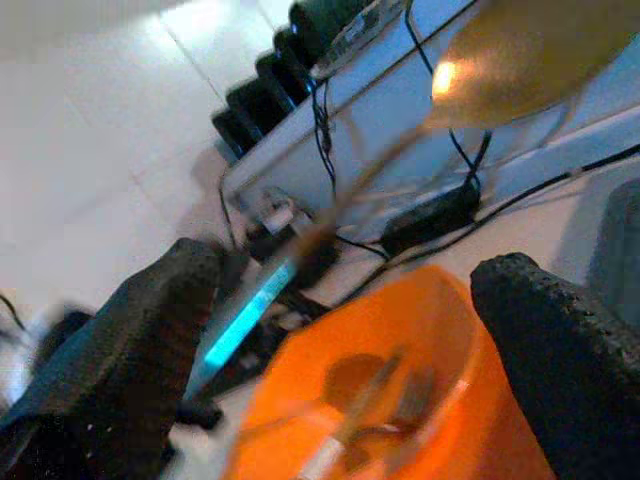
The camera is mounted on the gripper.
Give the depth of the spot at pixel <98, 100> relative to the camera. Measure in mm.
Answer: about 766 mm
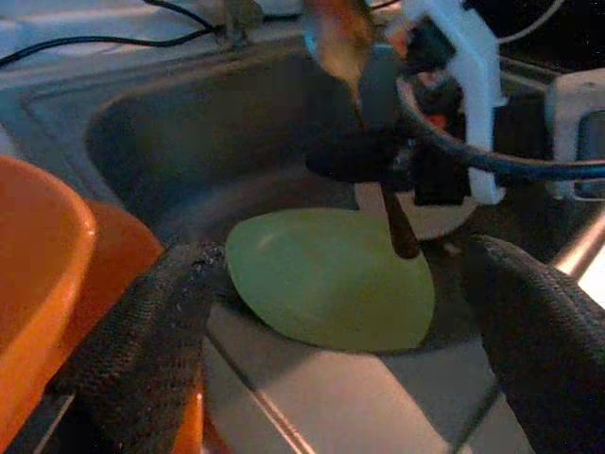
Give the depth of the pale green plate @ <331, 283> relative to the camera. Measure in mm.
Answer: about 387 mm
